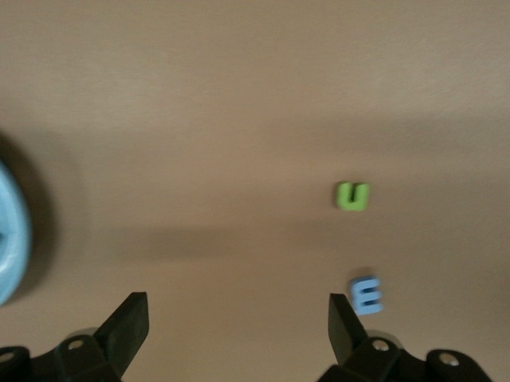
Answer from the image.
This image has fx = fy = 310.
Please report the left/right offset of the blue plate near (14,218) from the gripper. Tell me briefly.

For the blue plate near (14,218): 7.3 inches to the left.

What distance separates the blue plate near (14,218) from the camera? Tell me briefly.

Approximately 9.7 inches.

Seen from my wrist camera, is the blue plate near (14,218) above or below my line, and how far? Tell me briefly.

Estimate: 1.4 inches up.

